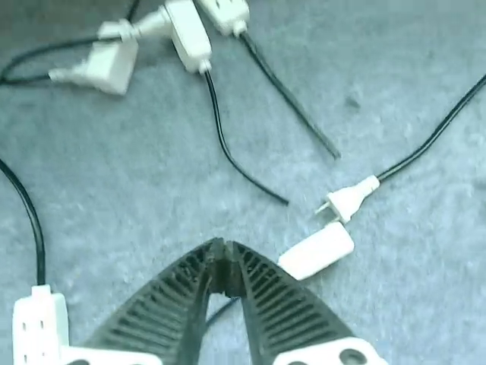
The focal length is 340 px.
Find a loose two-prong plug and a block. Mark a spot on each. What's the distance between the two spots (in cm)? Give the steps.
Loose two-prong plug: pixel (348, 199), depth ≈ 24.6 cm
Block: pixel (38, 328), depth ≈ 23.4 cm
Difference in the image plane ≈ 23.2 cm
Depth difference = 24.6 - 23.4 = 1.2 cm
Distance = sqrt(difference in the image plane^2 + depth difference^2) = sqrt(23.2^2 + 1.2^2) = 23.2 cm
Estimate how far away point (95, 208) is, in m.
0.263
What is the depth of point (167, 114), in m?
0.273
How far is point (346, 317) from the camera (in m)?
0.240
